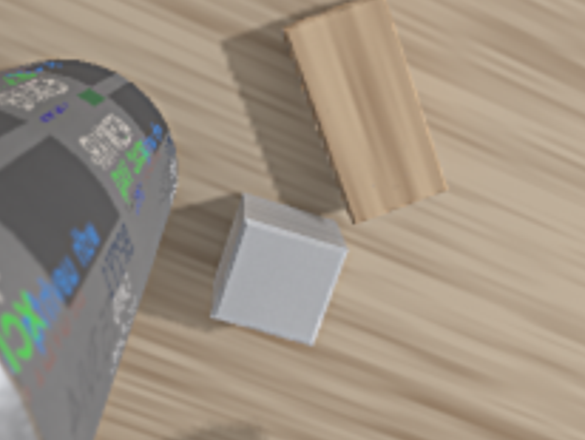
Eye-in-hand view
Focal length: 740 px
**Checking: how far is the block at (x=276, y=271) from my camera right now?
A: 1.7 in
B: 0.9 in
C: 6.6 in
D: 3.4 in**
C: 6.6 in

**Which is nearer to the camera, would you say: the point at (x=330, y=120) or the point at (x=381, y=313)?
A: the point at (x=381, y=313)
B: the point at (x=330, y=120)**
B: the point at (x=330, y=120)

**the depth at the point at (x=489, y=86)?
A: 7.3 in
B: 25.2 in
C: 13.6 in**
A: 7.3 in

